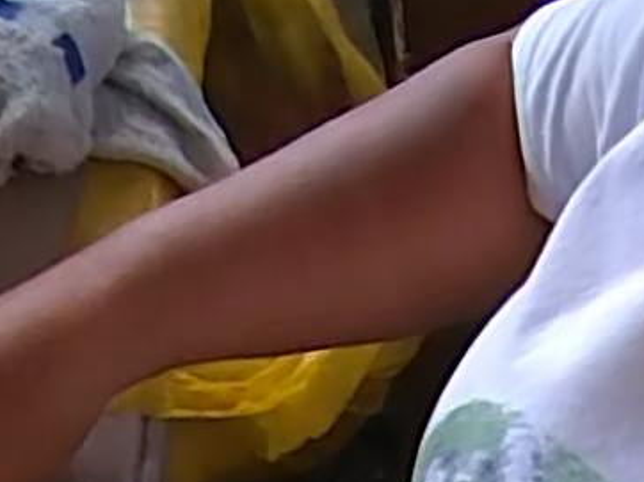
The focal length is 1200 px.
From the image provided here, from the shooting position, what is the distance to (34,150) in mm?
459

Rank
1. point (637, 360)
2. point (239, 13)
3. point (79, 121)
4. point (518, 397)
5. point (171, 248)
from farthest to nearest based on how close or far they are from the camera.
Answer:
point (239, 13), point (79, 121), point (171, 248), point (518, 397), point (637, 360)

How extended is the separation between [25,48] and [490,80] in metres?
0.18

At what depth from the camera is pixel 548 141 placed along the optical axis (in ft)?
1.29

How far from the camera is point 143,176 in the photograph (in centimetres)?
48.9

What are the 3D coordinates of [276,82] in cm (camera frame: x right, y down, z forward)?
(-2.5, -8.8, 66.5)

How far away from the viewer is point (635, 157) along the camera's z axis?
0.962 ft

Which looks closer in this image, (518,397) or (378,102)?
(518,397)

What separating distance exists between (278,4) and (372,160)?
262 millimetres

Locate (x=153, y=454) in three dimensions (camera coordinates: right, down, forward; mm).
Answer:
(-59, 75, 424)

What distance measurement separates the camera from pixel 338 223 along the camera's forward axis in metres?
0.39

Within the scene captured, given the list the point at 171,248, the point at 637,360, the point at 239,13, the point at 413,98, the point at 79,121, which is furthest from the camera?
the point at 239,13

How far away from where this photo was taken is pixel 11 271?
0.48 m

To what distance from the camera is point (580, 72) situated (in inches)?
14.53

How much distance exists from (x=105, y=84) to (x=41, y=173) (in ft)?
0.17

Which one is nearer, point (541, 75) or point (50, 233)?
point (541, 75)

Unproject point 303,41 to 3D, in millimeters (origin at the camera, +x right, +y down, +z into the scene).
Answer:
(-10, -111, 664)

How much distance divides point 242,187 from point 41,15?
5.41 inches

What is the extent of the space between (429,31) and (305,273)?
707 mm

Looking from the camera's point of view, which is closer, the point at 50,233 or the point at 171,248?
the point at 171,248

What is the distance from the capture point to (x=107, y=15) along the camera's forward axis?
1.634ft

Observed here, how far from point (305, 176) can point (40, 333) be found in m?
0.10

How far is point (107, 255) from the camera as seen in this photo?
1.221 feet
